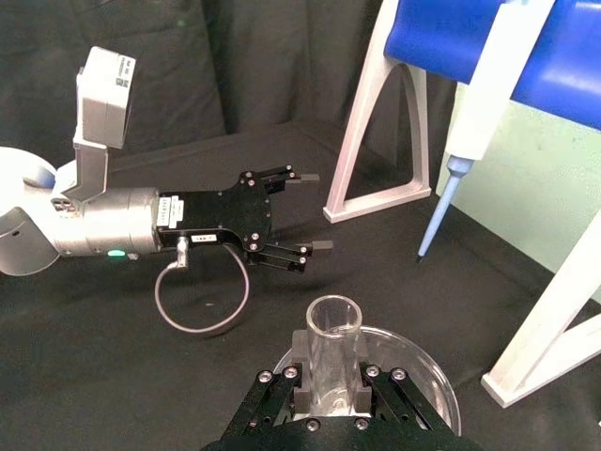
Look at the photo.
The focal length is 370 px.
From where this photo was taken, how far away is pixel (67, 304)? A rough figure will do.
approx. 39 centimetres
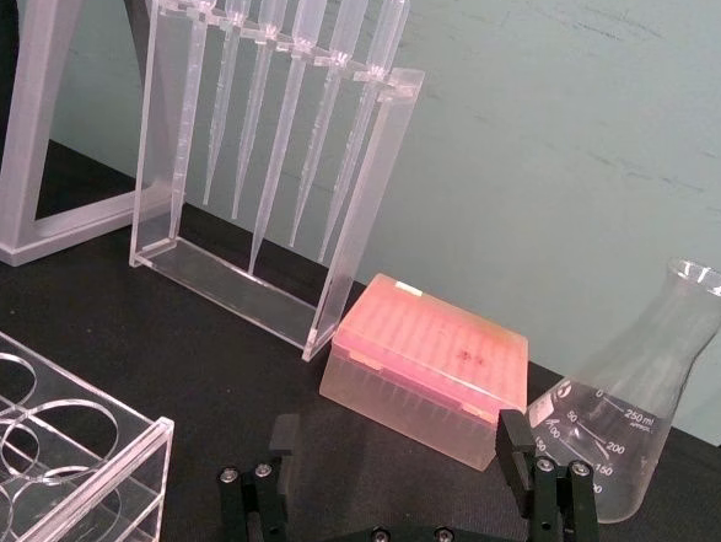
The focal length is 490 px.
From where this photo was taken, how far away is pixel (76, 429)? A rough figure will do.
approx. 23 centimetres
